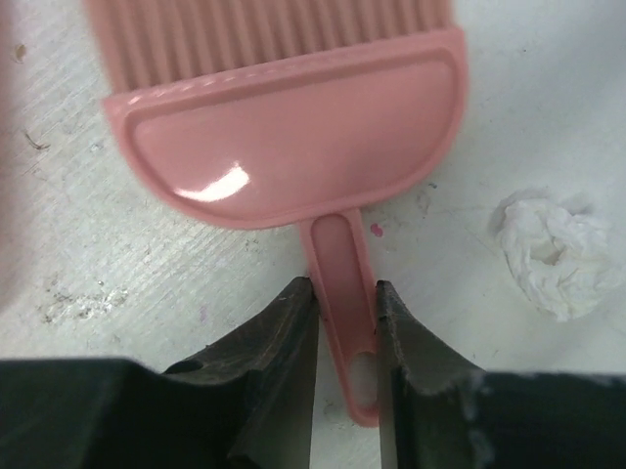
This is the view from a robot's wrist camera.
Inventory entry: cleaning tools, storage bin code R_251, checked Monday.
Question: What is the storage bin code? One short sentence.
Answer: The storage bin code is R_251.

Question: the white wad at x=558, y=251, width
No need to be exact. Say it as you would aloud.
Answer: four centimetres

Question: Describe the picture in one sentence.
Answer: A dark gripper is at the handle of a pink dustpan-like tool over a dirty pale surface, with a crumpled white wad to the right.

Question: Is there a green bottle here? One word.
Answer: No

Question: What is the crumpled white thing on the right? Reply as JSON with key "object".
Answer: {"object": "crumpled paper wad"}

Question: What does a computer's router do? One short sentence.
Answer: A router passes data between a local network and other networks, such as the internet.

